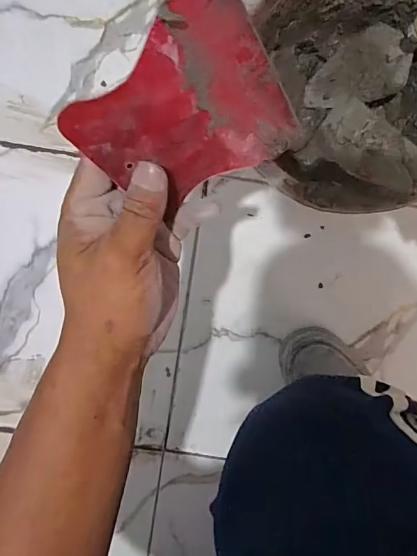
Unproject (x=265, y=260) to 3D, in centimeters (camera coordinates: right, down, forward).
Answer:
(8.2, -2.7, 60.7)

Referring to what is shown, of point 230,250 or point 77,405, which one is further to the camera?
point 230,250

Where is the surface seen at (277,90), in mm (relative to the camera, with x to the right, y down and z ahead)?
(41, -111, 239)

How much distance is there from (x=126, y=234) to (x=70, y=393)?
94 millimetres

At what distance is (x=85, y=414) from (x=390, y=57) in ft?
1.592

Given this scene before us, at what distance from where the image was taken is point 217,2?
188 millimetres

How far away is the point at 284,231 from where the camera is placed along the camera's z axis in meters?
0.597

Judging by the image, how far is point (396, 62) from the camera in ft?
1.516

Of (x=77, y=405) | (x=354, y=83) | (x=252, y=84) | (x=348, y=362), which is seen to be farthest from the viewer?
(x=348, y=362)

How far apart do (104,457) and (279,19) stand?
43.7 cm

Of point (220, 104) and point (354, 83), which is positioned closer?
point (220, 104)

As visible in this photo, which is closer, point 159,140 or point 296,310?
point 159,140

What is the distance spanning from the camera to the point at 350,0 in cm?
44.7

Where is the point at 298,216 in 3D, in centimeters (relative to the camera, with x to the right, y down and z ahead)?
(12.8, -8.7, 59.0)

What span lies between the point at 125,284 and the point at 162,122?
0.091m

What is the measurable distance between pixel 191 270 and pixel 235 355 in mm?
138

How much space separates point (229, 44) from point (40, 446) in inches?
9.46

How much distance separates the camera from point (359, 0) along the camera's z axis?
446 millimetres

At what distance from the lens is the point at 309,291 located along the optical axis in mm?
612

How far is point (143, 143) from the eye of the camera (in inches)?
9.23

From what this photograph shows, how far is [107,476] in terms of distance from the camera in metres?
0.269

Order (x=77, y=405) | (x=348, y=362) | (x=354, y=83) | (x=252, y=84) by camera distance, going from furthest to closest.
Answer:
(x=348, y=362)
(x=354, y=83)
(x=77, y=405)
(x=252, y=84)

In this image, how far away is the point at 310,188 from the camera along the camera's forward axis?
15.51 inches
